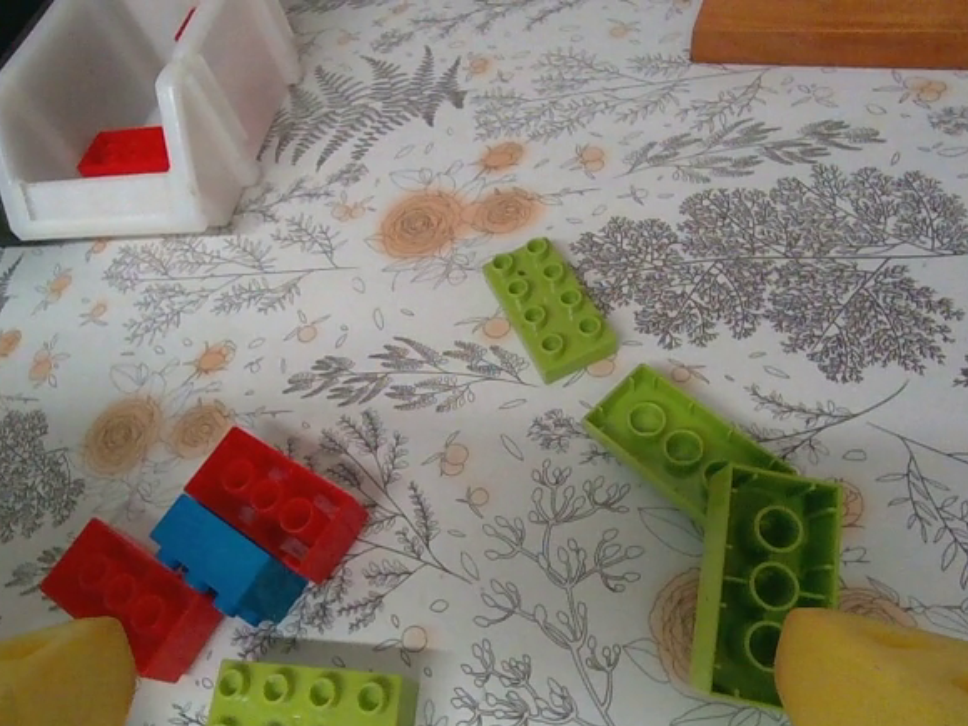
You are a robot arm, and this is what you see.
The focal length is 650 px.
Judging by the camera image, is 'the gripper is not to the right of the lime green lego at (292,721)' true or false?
False.
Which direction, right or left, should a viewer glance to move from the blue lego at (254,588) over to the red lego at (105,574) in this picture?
Left.
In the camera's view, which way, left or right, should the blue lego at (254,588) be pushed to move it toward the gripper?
Right.
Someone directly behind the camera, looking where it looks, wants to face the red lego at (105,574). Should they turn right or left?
Left.
